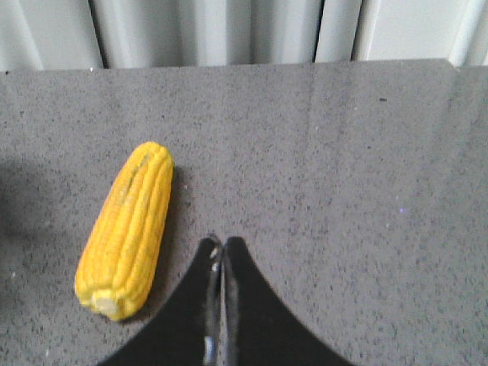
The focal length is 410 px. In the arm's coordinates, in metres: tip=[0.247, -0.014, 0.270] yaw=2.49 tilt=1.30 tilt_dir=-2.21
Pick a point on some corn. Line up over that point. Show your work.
Corn: pixel (128, 227)
Where the gripper would land: below the picture
Error right in the picture ~ -0.068 m
Error up in the picture ~ 0.124 m
Picture right, in the arm's axes = (cos(yaw), sin(yaw)) = (cos(2.49), sin(2.49)) = (-0.795, 0.606)
Picture up, in the arm's axes = (-sin(yaw), cos(yaw)) = (-0.606, -0.795)
Move = error right * picture right + error up * picture up = -0.068 * (-0.795, 0.606) + 0.124 * (-0.606, -0.795) = (-0.021, -0.140) m
New position = tip + move = (0.247, -0.014) + (-0.021, -0.140) = (0.226, -0.154) m
Distance to move = sqrt((-0.021)**2 + (-0.140)**2) = 0.142 m
Already lined up (within 0.02 m)? 0.142 >= 0.02, so no
